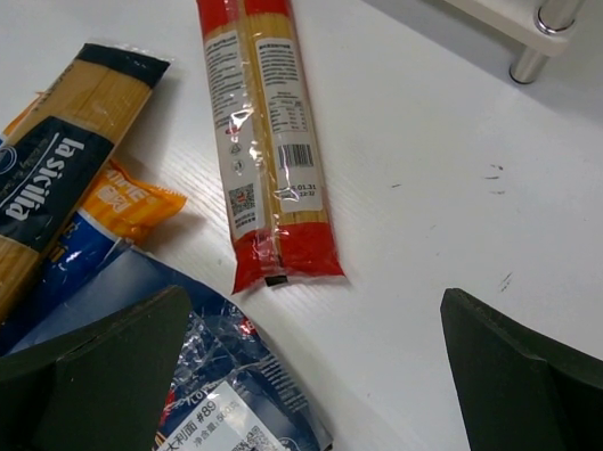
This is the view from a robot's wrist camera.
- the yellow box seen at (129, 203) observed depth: 14 in
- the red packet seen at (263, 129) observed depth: 15 in
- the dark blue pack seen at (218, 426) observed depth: 11 in
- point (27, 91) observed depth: 18 in
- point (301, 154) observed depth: 14 in
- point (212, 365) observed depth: 12 in
